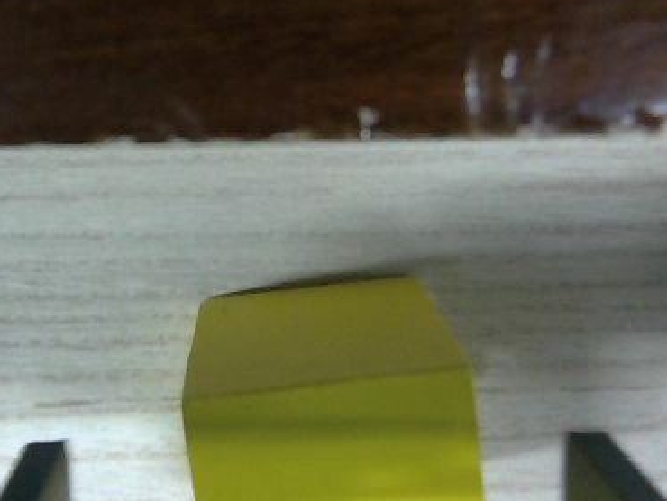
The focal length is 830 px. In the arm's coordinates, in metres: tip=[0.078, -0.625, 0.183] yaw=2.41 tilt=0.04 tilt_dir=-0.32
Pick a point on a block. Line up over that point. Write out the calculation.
Block: at (332, 446)
Where the gripper would land: (311, 457)
Gap right in the image ≈ 0.002 m
Gap up in the image ≈ 0.015 m
Image right, in the arm's axes = (cos(yaw), sin(yaw)) = (cos(2.41), sin(2.41)) = (-0.744, 0.668)
Image up, in the arm's axes = (-sin(yaw), cos(yaw)) = (-0.668, -0.744)
Move = gap right × image right + gap up × image up = 0.002 × (-0.744, 0.668) + 0.015 × (-0.668, -0.744) = (-0.012, -0.010) m
New position = tip + move = (0.078, -0.625) + (-0.012, -0.010) = (0.066, -0.635) m
Distance to move = √((-0.012)² + (-0.010)²) = 0.016 m
Lined up before moving (within 0.02 m)? 0.016 < 0.02, so yes
